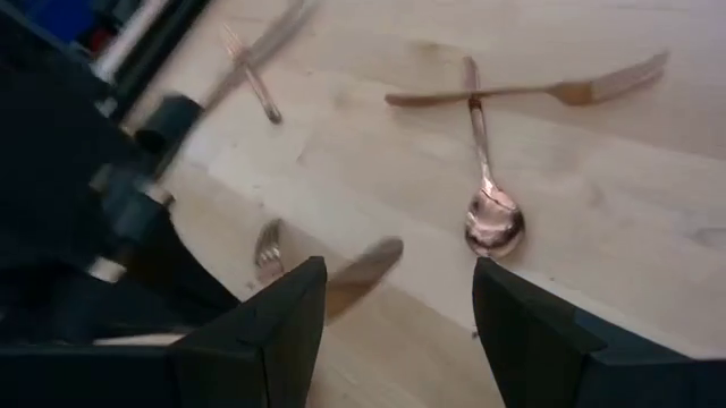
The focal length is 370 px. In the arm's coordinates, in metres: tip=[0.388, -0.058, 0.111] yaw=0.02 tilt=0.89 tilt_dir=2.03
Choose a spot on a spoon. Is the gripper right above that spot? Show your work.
Spoon: at (490, 222)
Where the gripper would land: (483, 317)
Offset right in the picture ≈ 0.010 m
Offset up in the picture ≈ 0.057 m
Picture right, in the arm's axes = (cos(yaw), sin(yaw)) = (cos(0.02), sin(0.02)) = (1.000, 0.020)
Picture up, in the arm's axes = (-sin(yaw), cos(yaw)) = (-0.020, 1.000)
Move = offset right × picture right + offset up × picture up = 0.010 × (1.000, 0.020) + 0.057 × (-0.020, 1.000) = (0.009, 0.057) m
Target = tip + move = (0.388, -0.058) + (0.009, 0.057) = (0.397, -0.001) m
Length of the move = √(0.009² + 0.057²) = 0.058 m
Lined up (within 0.02 m)? 0.058 ≥ 0.02, so no
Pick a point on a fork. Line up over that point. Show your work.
Fork: at (590, 86)
Where the gripper would land: (483, 317)
Offset right in the picture ≈ 0.084 m
Offset up in the picture ≈ 0.138 m
Picture right, in the arm's axes = (cos(yaw), sin(yaw)) = (cos(0.02), sin(0.02)) = (1.000, 0.020)
Picture up, in the arm's axes = (-sin(yaw), cos(yaw)) = (-0.020, 1.000)
Move = offset right × picture right + offset up × picture up = 0.084 × (1.000, 0.020) + 0.138 × (-0.020, 1.000) = (0.081, 0.140) m
Target = tip + move = (0.388, -0.058) + (0.081, 0.140) = (0.469, 0.082) m
Length of the move = √(0.081² + 0.140²) = 0.162 m
Lined up before the move (within 0.02 m)? 0.162 ≥ 0.02, so no
